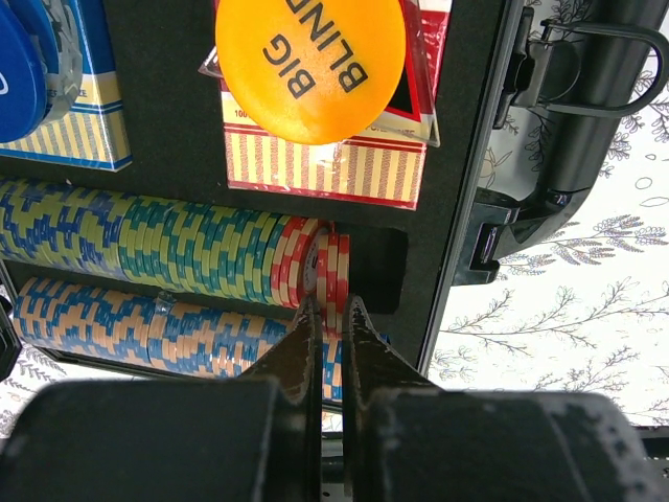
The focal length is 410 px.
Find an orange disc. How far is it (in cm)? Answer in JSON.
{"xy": [312, 67], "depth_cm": 10.4}
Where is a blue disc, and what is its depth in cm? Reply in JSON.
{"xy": [22, 73], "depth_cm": 11.8}
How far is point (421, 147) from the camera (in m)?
0.125
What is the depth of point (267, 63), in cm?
10.5
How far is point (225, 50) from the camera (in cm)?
10.5
